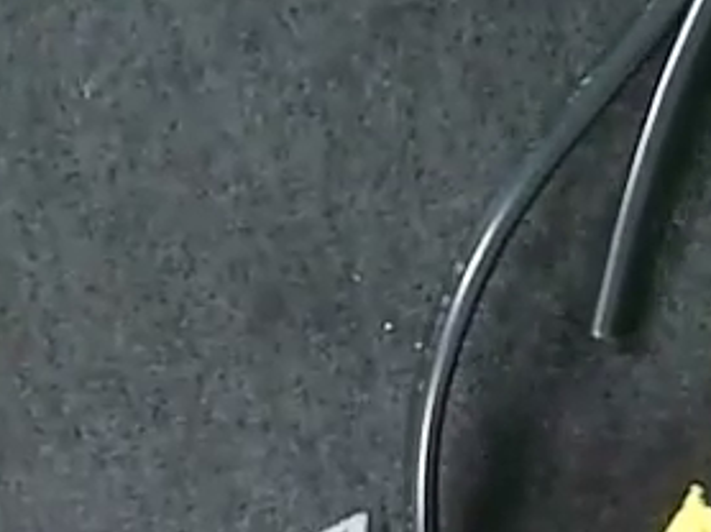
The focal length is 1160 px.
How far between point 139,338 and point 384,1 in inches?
2.30

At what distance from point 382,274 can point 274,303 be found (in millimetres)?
16

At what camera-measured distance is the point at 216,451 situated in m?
0.160

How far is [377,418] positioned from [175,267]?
3.9 centimetres

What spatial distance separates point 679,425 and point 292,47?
76 mm

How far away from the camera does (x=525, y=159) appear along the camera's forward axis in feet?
0.485

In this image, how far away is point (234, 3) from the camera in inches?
6.80

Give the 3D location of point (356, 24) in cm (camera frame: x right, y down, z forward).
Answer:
(0.0, -3.3, 16.4)

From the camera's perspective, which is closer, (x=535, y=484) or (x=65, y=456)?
(x=535, y=484)

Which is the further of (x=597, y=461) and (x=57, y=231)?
(x=57, y=231)

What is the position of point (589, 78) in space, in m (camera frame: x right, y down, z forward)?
(0.029, -0.024, 0.147)

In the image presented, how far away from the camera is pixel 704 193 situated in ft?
0.458

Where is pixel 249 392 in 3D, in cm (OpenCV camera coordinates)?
(-1.5, 1.7, 16.0)

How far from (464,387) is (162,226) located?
0.171 feet

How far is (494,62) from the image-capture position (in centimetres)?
15.4

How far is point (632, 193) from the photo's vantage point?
0.141m

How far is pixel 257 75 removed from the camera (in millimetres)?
169

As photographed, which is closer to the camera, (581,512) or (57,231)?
(581,512)

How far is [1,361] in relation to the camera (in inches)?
6.98

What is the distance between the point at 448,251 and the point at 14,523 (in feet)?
0.248

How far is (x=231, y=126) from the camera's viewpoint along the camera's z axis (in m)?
0.170
